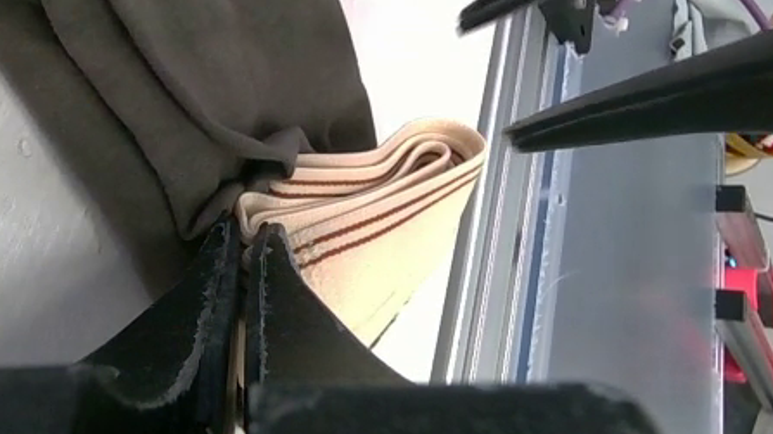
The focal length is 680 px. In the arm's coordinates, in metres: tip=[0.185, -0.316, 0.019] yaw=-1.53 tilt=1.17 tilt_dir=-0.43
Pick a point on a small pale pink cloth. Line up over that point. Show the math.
Small pale pink cloth: at (370, 220)
Spot straight below the gripper: (204, 232)
Error right in the picture ≈ 0.021 m
Error up in the picture ≈ 0.003 m
Picture right, in the arm's axes = (cos(yaw), sin(yaw)) = (cos(-1.53), sin(-1.53)) = (0.041, -0.999)
Picture up, in the arm's axes = (-sin(yaw), cos(yaw)) = (0.999, 0.041)
Move = error right * picture right + error up * picture up = 0.021 * (0.041, -0.999) + 0.003 * (0.999, 0.041) = (0.004, -0.021) m
Target = tip + move = (0.185, -0.316) + (0.004, -0.021) = (0.189, -0.337) m
Distance to move = sqrt(0.004^2 + (-0.021)^2) = 0.021 m
Lined up to begin with (within 0.02 m)? 0.021 >= 0.02, so no
